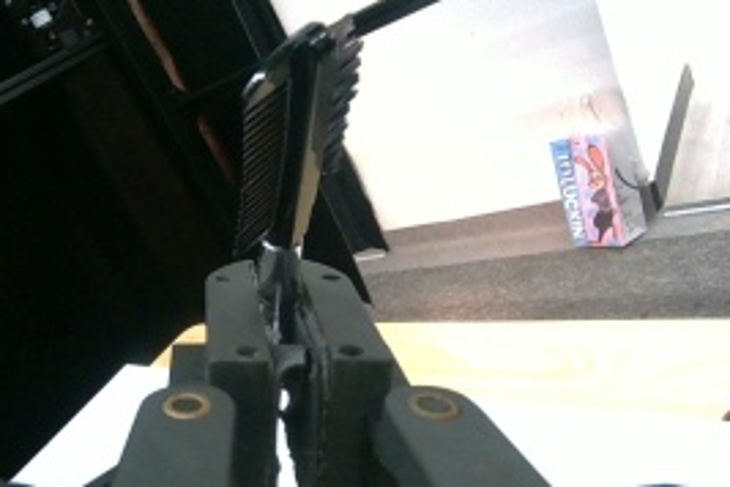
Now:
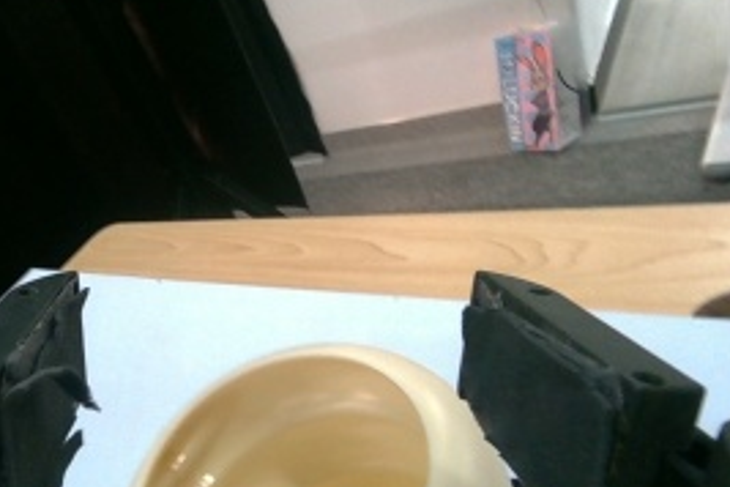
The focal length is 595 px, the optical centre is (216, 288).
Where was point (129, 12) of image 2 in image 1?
[203, 128]
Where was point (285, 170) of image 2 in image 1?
[349, 266]
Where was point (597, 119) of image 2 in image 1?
[662, 214]
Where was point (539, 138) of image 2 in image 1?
[603, 233]
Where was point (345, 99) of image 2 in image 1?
[406, 200]
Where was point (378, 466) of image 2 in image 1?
out of view
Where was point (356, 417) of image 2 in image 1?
out of view
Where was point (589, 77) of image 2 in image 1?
[649, 175]
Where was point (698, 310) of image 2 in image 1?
[728, 413]
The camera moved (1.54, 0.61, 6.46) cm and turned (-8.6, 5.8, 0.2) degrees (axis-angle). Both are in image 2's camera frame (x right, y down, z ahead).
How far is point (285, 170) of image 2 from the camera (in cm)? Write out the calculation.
Same point in image 1: (349, 266)
Lens distortion: small
Without the rotation = (349, 266) rotated by (8.6, -5.8, -0.2) degrees = (288, 176)
Parallax in y = 176 - 170 = 6 px, too small to triangulate
Depth by eye ≈ 137.1 cm
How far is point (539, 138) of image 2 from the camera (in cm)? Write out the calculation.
Same point in image 1: (603, 233)
Lens distortion: small
Without the rotation = (603, 233) rotated by (8.6, -5.8, -0.2) degrees = (530, 146)
Parallax in x = 530 - 539 = -9 px, too small to triangulate
Depth by eye ≈ 132.2 cm
